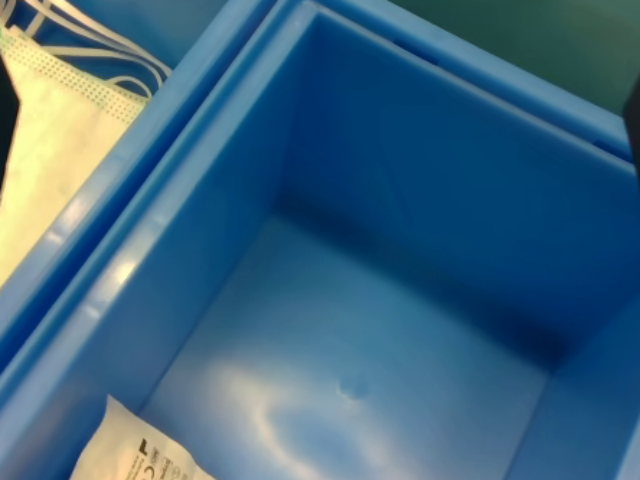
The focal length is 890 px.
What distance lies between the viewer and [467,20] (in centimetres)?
36.5

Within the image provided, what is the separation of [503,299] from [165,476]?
0.137 meters

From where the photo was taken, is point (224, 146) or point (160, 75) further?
point (160, 75)

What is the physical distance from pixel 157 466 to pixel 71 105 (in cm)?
14.8

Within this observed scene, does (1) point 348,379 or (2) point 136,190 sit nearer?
(2) point 136,190

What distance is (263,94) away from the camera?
252mm

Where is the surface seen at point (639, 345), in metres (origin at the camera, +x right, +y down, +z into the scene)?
(0.090, 0.029, 0.257)

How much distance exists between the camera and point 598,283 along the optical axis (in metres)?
0.293

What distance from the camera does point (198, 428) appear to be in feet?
1.025

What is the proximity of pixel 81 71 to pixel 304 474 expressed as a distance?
18.0 cm

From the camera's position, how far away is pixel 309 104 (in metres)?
0.297

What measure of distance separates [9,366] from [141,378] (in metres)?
0.086

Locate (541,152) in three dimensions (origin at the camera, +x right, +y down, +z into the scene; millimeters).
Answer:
(63, -25, 257)

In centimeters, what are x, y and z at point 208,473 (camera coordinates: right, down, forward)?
(-3.8, 8.0, 30.7)

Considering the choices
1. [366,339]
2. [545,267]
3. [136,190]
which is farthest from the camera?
[366,339]

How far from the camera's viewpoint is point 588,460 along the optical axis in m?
0.245

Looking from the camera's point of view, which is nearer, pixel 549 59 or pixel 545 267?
pixel 545 267

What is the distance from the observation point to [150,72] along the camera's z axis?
0.365 meters

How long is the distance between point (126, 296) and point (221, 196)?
0.173 feet

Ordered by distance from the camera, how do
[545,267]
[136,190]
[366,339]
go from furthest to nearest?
[366,339]
[545,267]
[136,190]

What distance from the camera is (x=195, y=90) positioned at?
23.9 cm

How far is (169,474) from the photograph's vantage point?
0.289 metres

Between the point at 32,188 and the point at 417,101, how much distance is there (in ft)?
0.507
